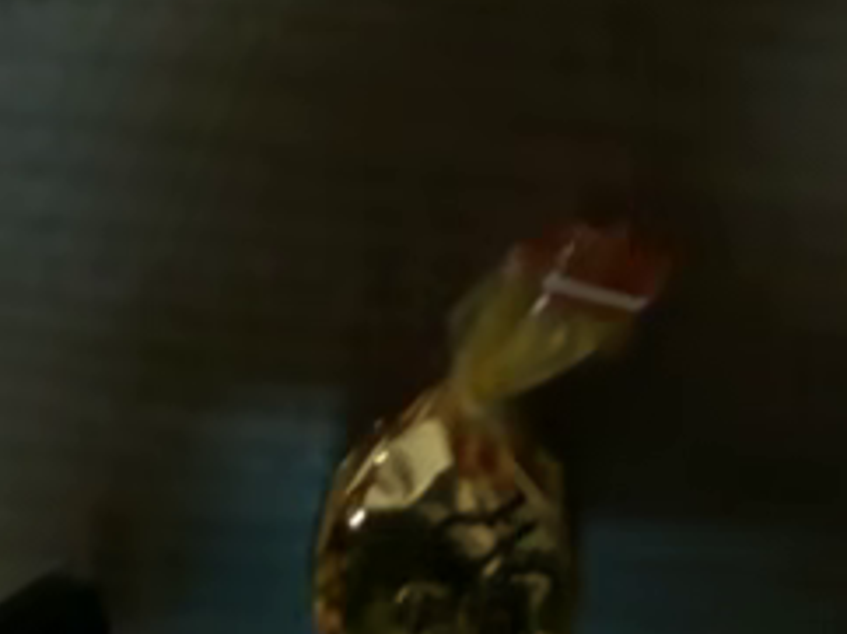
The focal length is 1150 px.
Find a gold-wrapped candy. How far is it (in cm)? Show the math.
Location: (439, 555)
Endpoints: (332, 490), (572, 553)
Apparent size = sqrt((572 - 332)^2 + (553 - 490)^2) = 248 px
Physical size ≈ 1.9 cm
Depth = focal length * physical size / apparent size = 1150 * 1.9 / 248 = 8.8 cm
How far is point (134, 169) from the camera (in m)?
0.09
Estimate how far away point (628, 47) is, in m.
0.09
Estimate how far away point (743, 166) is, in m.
0.09
